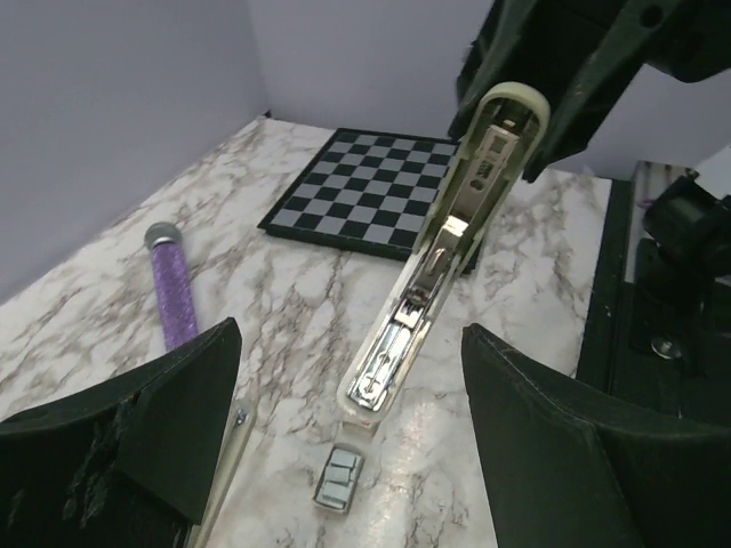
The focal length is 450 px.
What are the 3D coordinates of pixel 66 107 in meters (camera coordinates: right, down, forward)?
(-0.418, -0.238, 0.613)

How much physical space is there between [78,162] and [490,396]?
2.393 ft

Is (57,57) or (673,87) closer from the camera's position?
(57,57)

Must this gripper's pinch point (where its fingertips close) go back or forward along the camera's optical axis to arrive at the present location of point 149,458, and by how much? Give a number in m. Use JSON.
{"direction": "back", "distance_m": 0.060}

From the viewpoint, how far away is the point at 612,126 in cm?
72.2

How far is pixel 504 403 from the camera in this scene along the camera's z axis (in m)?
0.104

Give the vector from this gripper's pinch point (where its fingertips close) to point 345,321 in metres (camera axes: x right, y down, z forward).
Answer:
(-0.022, 0.032, 0.395)

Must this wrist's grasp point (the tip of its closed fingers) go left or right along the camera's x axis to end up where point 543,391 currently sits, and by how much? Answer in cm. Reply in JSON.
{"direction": "right", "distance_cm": 4.1}

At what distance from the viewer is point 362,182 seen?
721 mm

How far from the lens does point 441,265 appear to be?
224 mm

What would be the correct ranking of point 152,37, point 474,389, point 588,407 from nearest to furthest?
point 588,407, point 474,389, point 152,37

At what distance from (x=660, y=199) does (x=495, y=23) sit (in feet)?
1.170

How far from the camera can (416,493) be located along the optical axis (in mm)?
397

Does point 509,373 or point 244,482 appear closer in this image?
point 509,373

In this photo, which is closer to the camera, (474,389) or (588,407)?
(588,407)

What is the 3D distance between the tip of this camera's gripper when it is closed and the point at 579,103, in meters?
0.130

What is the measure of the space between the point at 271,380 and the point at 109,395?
416mm

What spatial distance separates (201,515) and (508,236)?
58.8 centimetres

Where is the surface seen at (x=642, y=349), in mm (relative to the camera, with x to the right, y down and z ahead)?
(299, 77, 485)

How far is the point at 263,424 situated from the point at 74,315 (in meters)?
0.317

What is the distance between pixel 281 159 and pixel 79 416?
0.801 metres

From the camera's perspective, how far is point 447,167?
29.04 inches

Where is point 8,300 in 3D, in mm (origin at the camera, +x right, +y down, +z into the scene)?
(-491, 29, 604)

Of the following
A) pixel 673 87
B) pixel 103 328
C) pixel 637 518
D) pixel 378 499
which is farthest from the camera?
pixel 673 87

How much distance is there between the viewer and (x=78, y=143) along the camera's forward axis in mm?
640

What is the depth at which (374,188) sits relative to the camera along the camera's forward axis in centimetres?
70.2

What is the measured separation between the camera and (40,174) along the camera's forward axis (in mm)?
606
